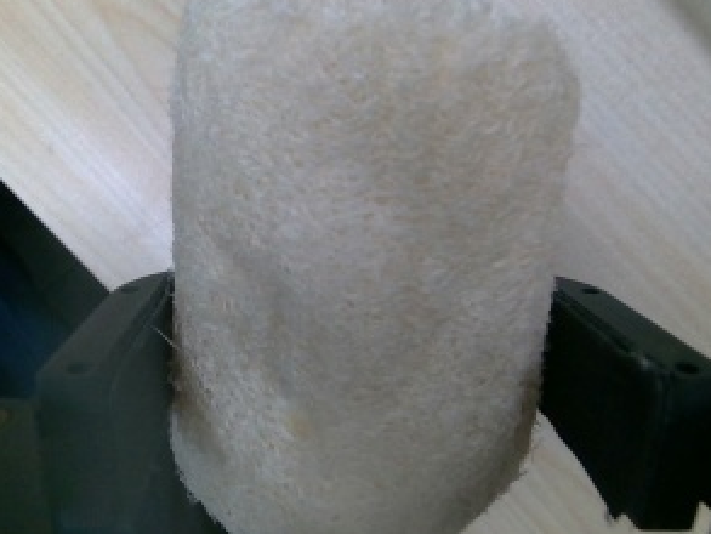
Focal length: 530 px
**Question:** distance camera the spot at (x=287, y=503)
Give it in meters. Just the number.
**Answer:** 0.077

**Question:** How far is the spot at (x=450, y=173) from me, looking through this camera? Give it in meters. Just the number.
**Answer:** 0.065

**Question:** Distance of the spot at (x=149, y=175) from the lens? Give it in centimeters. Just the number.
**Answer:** 16.4

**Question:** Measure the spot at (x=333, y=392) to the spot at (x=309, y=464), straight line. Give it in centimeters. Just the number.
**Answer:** 1.2

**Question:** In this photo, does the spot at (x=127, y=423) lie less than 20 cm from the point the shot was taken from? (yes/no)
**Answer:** Yes

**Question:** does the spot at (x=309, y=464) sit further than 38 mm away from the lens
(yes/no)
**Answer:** Yes

